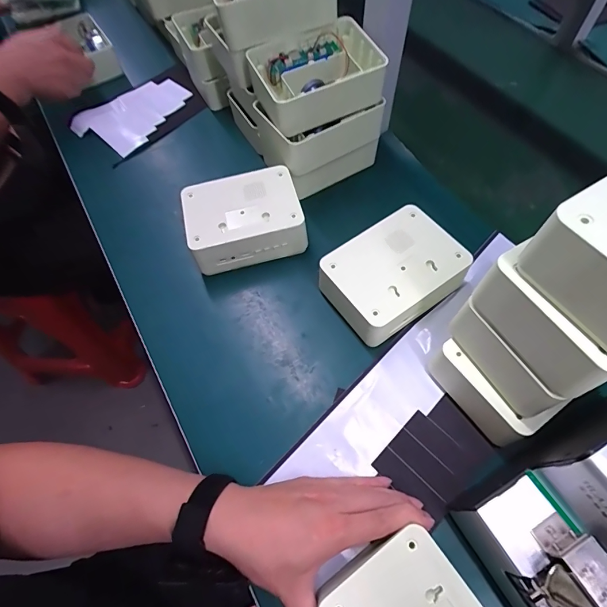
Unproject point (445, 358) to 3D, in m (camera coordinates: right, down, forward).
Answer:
(0.134, 0.052, 0.357)

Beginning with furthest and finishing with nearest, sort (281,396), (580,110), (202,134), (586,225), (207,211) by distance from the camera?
(580,110) → (202,134) → (207,211) → (281,396) → (586,225)

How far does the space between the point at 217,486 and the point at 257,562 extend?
6.6cm

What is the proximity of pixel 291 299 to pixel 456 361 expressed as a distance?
19.9 cm

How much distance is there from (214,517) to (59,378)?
105.9 cm

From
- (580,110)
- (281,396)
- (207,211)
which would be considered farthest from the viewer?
(580,110)

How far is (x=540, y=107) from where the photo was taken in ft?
2.240

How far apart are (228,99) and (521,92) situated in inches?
19.93

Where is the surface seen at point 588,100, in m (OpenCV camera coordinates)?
(0.534, -0.379, 0.709)

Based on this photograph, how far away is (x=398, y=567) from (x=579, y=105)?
831 millimetres

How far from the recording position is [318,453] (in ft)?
1.231

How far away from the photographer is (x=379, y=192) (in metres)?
0.564

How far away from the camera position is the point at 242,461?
37.3 cm

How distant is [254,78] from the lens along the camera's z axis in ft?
1.519

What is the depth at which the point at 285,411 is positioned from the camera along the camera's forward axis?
398 millimetres

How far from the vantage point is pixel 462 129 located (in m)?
0.673

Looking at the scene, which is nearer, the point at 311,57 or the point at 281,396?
the point at 281,396

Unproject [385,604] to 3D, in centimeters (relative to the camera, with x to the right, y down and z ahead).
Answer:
(6.0, 21.9, 27.6)

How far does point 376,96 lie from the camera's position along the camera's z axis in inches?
18.06

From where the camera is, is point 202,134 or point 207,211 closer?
point 207,211

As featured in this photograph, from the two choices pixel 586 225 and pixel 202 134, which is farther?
pixel 202 134

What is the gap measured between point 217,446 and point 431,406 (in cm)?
22.3

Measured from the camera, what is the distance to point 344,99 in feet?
1.450
